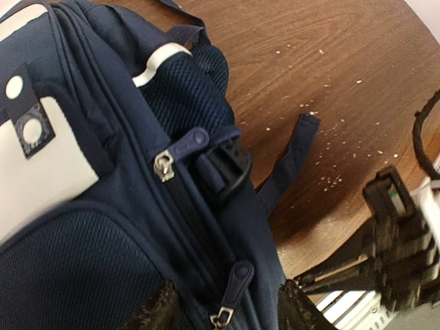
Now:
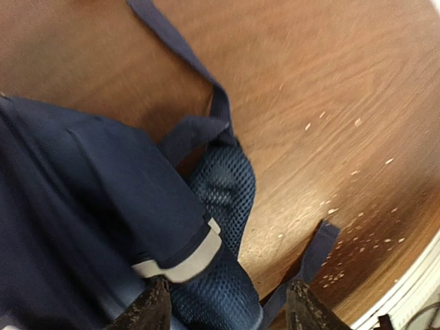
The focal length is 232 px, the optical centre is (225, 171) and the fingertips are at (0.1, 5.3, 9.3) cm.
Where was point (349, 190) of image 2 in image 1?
[325, 98]
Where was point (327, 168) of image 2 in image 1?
[300, 79]
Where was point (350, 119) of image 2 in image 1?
[314, 49]
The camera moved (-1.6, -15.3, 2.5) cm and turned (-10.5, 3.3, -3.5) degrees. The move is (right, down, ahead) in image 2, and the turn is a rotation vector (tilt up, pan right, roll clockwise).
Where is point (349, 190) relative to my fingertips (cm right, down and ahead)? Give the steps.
Match in image 1: (325, 98)
Lens distortion: too large to triangulate
Estimated depth ≈ 22.6 cm
Right of the camera ≈ 13.4 cm
Down from the camera ≈ 2.0 cm
From the fingertips = (right, down, depth) - fingertips = (13.4, 2.0, 22.6) - (0.1, 5.3, 9.3) = (13.3, -3.3, 13.3) cm
Between the fingers? no
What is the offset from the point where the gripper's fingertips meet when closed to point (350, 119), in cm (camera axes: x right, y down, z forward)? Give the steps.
Match in image 1: (314, 49)
Lens distortion: too large to triangulate
Estimated depth ≈ 22.1 cm
Right of the camera ≈ 13.5 cm
Down from the camera ≈ -5.7 cm
From the fingertips = (right, down, depth) - fingertips = (13.5, -5.7, 22.1) - (0.1, 5.3, 9.3) = (13.4, -11.0, 12.8) cm
Between the fingers? no
